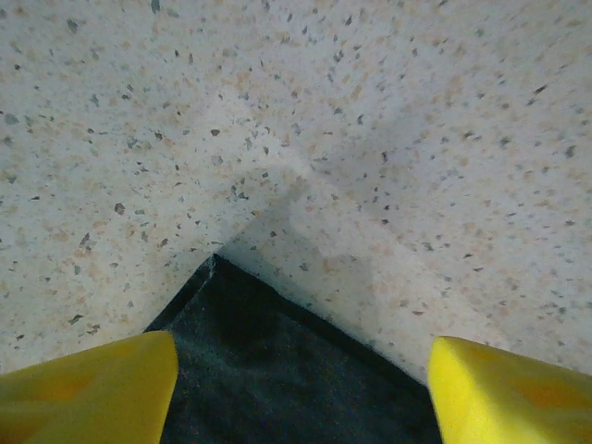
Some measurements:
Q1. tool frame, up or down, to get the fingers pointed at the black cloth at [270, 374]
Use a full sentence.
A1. For pointing at the black cloth at [270, 374], the required vertical shift in the tool frame is down.

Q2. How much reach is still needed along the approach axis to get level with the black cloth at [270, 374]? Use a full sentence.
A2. To be level with the black cloth at [270, 374], the gripper must still advance 2 cm.

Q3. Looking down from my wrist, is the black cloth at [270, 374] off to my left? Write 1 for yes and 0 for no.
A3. 1

